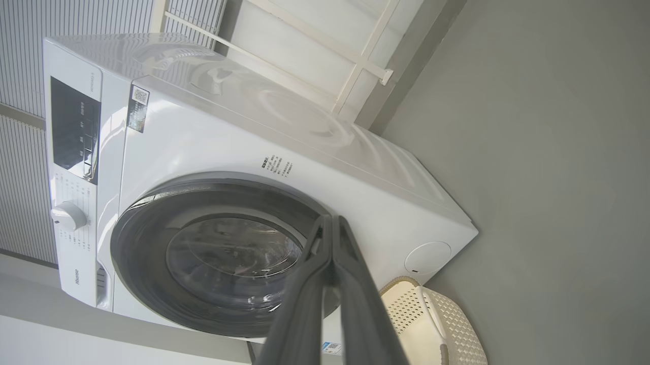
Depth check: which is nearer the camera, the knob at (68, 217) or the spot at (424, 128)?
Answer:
The knob at (68, 217) is closer.
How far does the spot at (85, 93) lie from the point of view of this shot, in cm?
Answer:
Roughly 33.4 cm.
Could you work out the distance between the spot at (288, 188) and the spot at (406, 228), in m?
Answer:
That's roughly 0.258 m.
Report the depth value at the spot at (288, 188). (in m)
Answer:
0.425 m or so.
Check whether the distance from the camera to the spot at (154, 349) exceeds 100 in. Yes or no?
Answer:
No.
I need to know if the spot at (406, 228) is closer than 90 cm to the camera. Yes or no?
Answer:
Yes.
